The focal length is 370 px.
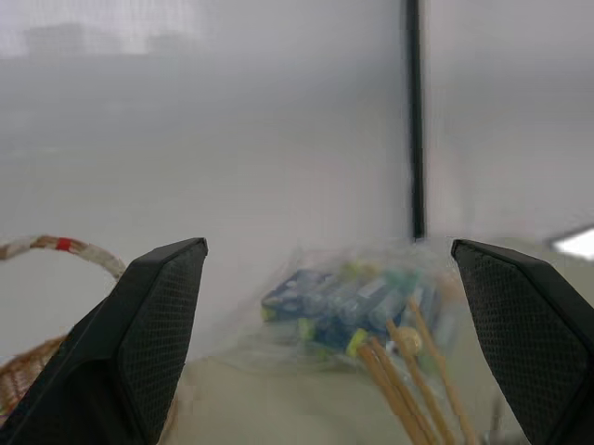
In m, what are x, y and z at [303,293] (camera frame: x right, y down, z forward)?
(0.008, 0.105, 0.555)

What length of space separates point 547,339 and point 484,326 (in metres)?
0.023

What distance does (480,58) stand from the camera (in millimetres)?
827

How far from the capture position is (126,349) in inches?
2.38

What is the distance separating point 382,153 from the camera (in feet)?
2.837

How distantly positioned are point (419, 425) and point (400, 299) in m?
0.258

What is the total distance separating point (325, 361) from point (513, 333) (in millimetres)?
447

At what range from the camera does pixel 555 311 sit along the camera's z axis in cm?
6.5

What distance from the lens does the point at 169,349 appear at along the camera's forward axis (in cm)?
7.6

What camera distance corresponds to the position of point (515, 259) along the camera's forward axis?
79 millimetres

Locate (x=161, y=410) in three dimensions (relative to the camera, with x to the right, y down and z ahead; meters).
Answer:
(-0.027, 0.037, 0.072)

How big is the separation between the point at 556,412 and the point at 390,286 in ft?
1.525

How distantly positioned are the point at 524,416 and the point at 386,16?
0.884m

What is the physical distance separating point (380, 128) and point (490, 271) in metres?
0.807

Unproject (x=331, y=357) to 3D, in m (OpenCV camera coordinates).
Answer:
(0.045, 0.179, 0.490)

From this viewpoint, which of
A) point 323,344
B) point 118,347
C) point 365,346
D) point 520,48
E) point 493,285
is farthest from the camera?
point 520,48

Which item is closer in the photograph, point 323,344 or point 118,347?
point 118,347

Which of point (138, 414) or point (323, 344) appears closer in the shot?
point (138, 414)

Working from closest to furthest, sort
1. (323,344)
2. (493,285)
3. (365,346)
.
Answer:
(493,285) → (365,346) → (323,344)

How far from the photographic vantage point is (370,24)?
2.530 ft

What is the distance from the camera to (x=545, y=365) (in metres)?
0.066

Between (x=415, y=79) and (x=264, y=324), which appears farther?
(x=415, y=79)

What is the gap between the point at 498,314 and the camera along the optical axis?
0.269 feet
